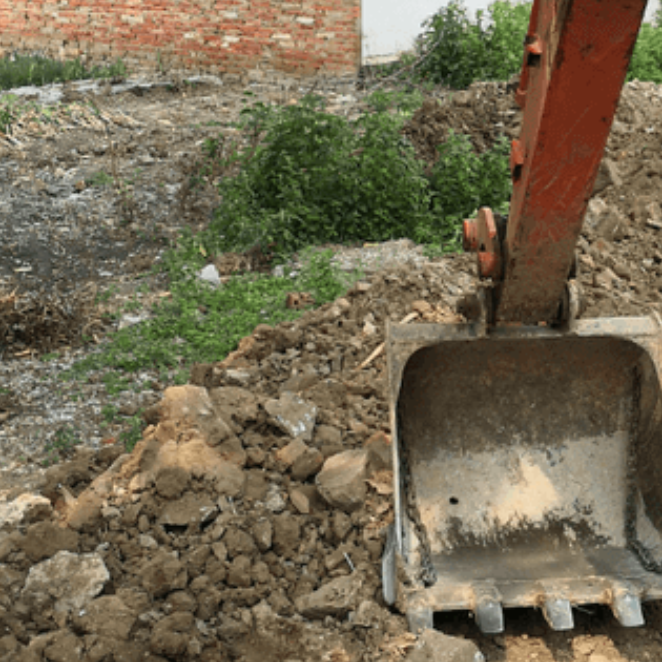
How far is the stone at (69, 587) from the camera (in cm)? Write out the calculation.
Edges: (24, 582), (107, 581)
Real size ≈ 20.9 cm
Size in the image = √((107 - 24)² + (582 - 581)²) = 83 px
Focal length ≈ 1430 px
Distance from the camera = focal length · real size / size in the image = 1430 · 20.9 / 83 = 360.1 cm
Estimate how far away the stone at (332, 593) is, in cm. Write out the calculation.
Edges: (296, 611), (364, 577)
Real size ≈ 19.9 cm
Size in the image = √((364 - 296)² + (611 - 577)²) = 76 px
Distance from the camera = focal length · real size / size in the image = 1430 · 19.9 / 76 = 374.4 cm
